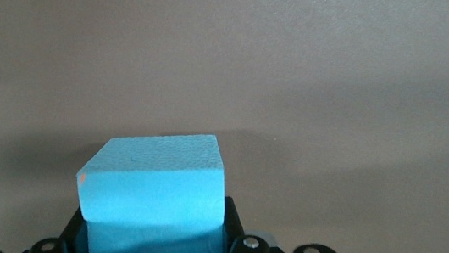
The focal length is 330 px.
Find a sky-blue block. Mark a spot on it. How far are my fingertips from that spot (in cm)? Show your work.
Where the fingertips would meet: pixel (158, 210), depth ≈ 16.4 cm
Sky-blue block: pixel (152, 191), depth ≈ 12.3 cm
Ahead = object depth − fingertip depth = 12.3 − 16.4 = -4.1 cm
Right of the fingertips ≈ 0.1 cm
Down from the fingertips ≈ -2.2 cm
Distance = √(ahead² + right² + down²) = √((-4.1)² + 0.1² + (-2.2)²) = 4.7 cm
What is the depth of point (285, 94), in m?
0.22
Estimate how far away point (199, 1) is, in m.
0.22
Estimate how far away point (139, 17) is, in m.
0.22
